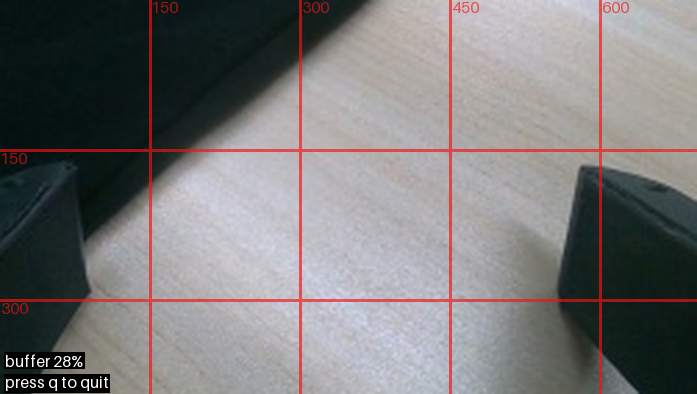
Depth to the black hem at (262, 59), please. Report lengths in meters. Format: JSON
{"estimate_m": 0.125}
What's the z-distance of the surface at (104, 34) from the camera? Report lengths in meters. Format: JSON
{"estimate_m": 0.122}
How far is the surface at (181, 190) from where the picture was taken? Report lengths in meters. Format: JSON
{"estimate_m": 0.113}
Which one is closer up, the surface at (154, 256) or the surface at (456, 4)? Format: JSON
{"estimate": "surface at (154, 256)"}
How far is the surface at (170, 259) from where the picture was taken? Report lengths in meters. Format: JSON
{"estimate_m": 0.108}
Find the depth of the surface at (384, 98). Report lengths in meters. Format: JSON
{"estimate_m": 0.126}
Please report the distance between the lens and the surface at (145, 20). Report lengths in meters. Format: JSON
{"estimate_m": 0.125}
